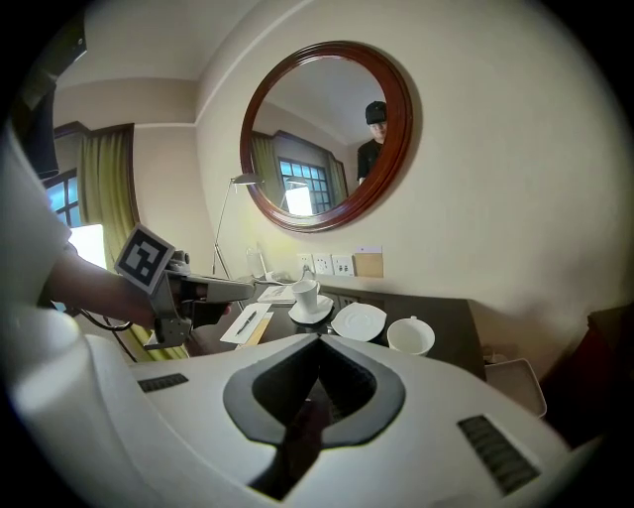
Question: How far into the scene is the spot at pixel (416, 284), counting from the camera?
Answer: 441 millimeters

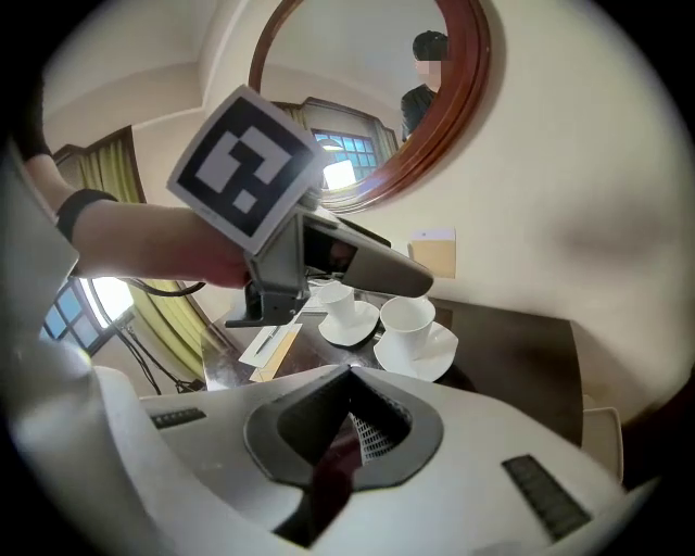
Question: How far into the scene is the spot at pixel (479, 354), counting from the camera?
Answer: 231 millimeters

